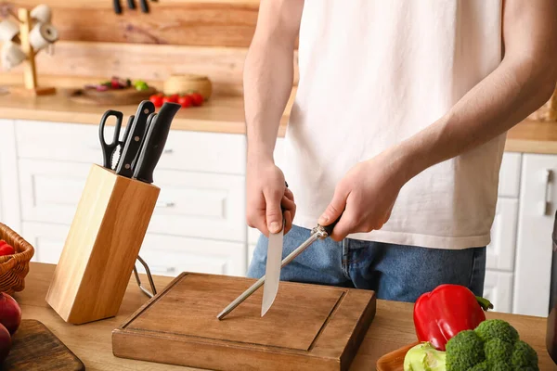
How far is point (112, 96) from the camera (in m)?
2.697
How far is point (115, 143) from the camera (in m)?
1.089
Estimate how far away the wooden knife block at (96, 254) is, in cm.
105.4
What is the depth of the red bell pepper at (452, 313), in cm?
89.4
